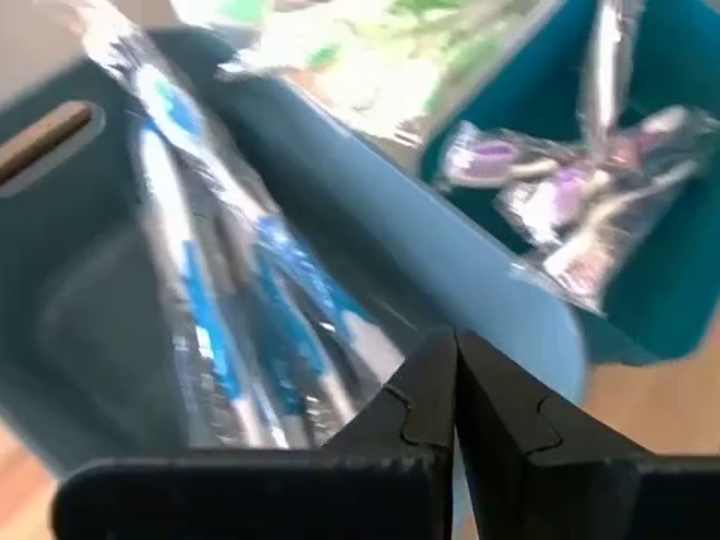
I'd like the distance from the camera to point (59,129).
Roughly 0.187 m
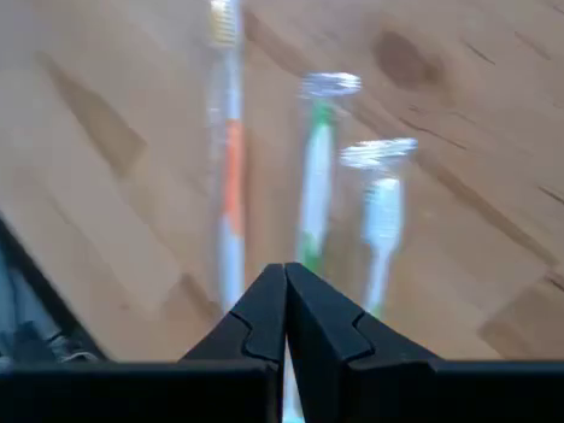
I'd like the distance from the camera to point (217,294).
Roughly 0.220 m
